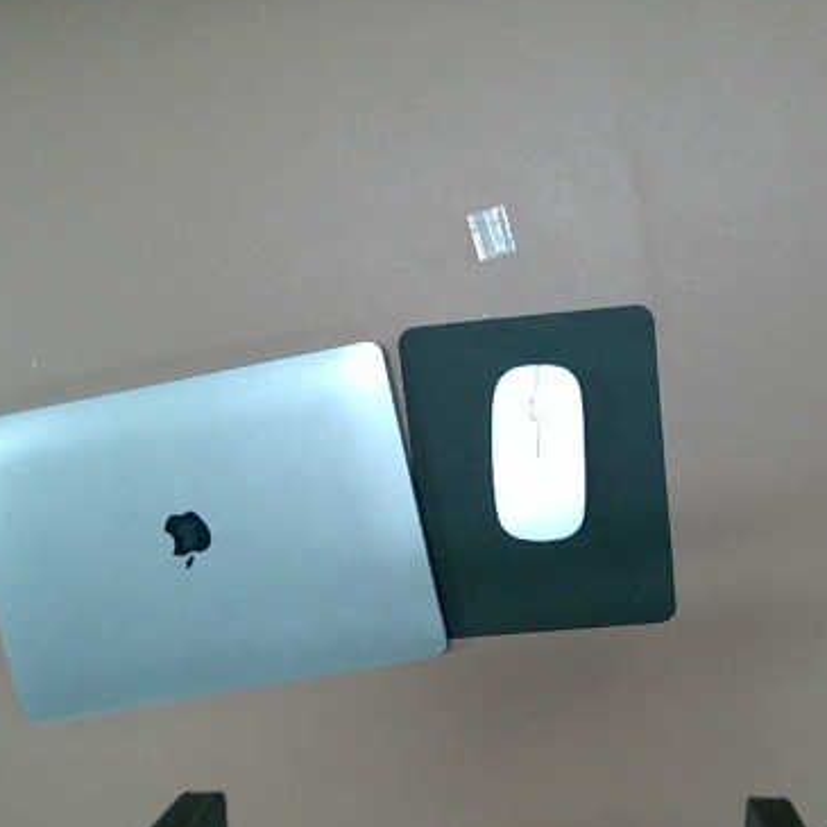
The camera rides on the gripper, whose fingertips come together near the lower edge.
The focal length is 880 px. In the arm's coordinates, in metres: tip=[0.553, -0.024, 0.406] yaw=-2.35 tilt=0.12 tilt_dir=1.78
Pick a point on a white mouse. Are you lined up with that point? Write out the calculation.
White mouse: at (540, 452)
Spot straight below the gripper: (568, 466)
Offset right in the picture ~ -0.018 m
Offset up in the picture ~ 0.010 m
Picture right, in the arm's axes = (cos(yaw), sin(yaw)) = (cos(-2.35), sin(-2.35)) = (-0.703, -0.711)
Picture up, in the arm's axes = (-sin(yaw), cos(yaw)) = (0.711, -0.703)
Move = offset right * picture right + offset up * picture up = -0.018 * (-0.703, -0.711) + 0.010 * (0.711, -0.703) = (0.020, 0.006) m
Target = tip + move = (0.553, -0.024) + (0.020, 0.006) = (0.573, -0.018) m
Distance to move = sqrt(0.020**2 + 0.006**2) = 0.021 m
Lined up (within 0.02 m)? 0.021 >= 0.02, so no
